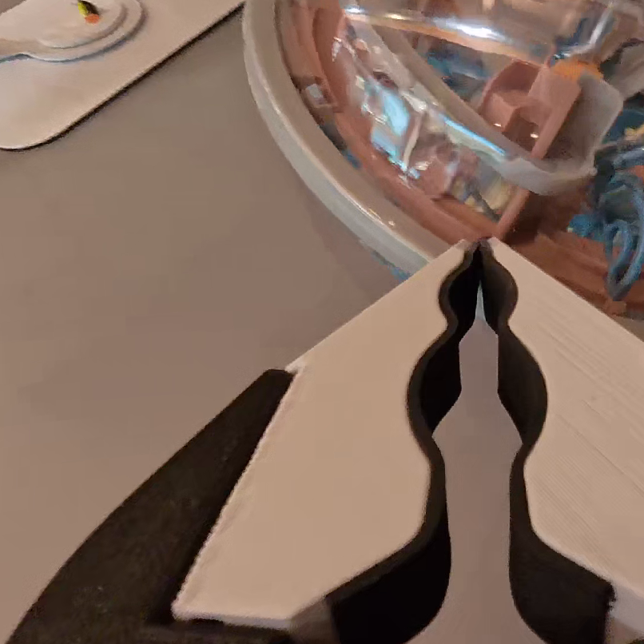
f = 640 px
From the viewpoint of this shot, is the grey table near (49, 375) under 20 centimeters away? Reply YES or NO.
Answer: NO
From the viewpoint of this shot, is pixel (218, 233) under 20 centimeters away? Reply YES or NO.
Answer: NO
From the viewpoint of this shot, is pixel (184, 406) under 64 centimeters away? Reply YES or NO.
Answer: YES
From the viewpoint of this shot, is pixel (267, 539) under 5 centimeters away? Reply YES or NO.
Answer: NO
From the viewpoint of this shot, is pixel (566, 208) under 7 centimeters away? Reply YES or NO.
Answer: NO
From the viewpoint of this shot, is pixel (260, 430) under 14 centimeters away? Reply YES or NO.
Answer: YES
